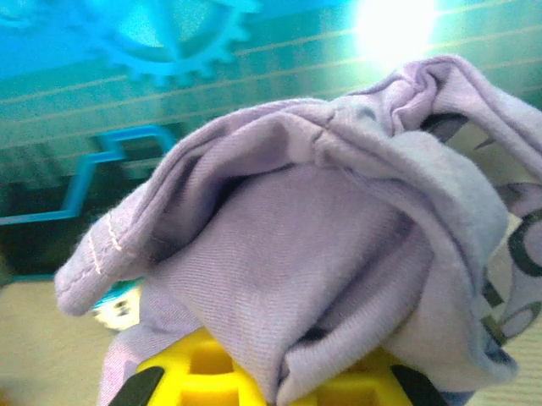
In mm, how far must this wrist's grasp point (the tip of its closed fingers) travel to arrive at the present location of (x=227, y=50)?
430

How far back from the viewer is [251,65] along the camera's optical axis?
0.448m

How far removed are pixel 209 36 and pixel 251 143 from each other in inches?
16.76

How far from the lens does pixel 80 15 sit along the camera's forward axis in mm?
441

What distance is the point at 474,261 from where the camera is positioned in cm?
6.1

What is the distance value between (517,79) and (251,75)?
0.340m

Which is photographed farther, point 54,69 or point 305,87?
point 54,69

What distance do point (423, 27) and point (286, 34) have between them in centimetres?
16.6

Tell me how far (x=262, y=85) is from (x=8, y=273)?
2.523 feet

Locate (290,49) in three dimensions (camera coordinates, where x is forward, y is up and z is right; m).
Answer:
(0.431, 0.205, 0.023)

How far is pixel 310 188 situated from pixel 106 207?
2.103 feet

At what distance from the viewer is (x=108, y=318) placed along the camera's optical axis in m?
0.525

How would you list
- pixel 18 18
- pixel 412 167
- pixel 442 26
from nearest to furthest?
pixel 412 167 < pixel 442 26 < pixel 18 18

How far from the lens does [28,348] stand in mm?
575

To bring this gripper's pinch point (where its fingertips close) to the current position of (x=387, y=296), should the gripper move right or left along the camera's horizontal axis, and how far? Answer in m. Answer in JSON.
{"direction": "right", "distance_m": 0.020}

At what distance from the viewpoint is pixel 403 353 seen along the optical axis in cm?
6.6

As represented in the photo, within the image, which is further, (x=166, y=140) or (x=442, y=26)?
(x=166, y=140)

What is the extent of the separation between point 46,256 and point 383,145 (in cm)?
85.9

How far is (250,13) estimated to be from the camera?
16.29 inches

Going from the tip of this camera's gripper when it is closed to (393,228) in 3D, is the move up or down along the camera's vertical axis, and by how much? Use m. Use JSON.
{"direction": "up", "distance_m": 0.030}

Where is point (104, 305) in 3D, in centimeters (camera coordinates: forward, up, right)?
(50.5, -15.3, -25.7)

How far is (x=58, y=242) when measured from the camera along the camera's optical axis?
69.8cm

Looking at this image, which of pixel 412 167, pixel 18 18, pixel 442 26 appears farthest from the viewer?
pixel 18 18

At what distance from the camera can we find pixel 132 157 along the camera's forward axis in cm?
55.7

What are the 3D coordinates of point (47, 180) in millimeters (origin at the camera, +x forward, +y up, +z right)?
(609, 48, -418)

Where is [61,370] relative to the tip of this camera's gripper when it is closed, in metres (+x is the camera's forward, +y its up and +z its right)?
(0.431, -0.227, -0.339)

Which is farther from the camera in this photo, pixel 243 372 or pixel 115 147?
pixel 115 147
